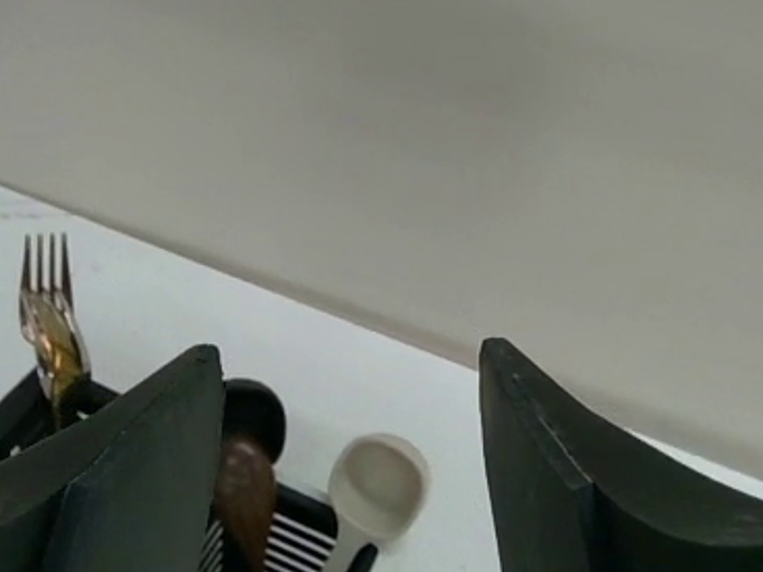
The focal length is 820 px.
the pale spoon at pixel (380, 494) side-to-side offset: 0.6 centimeters right
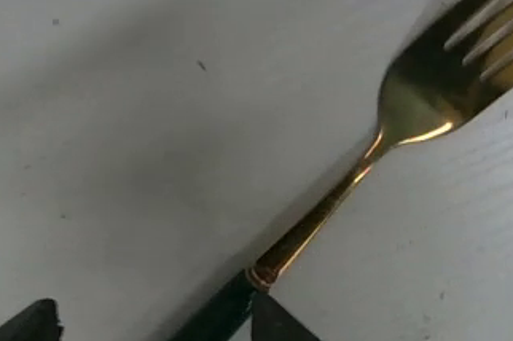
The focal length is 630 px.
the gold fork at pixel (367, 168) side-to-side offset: 5.3 centimeters right
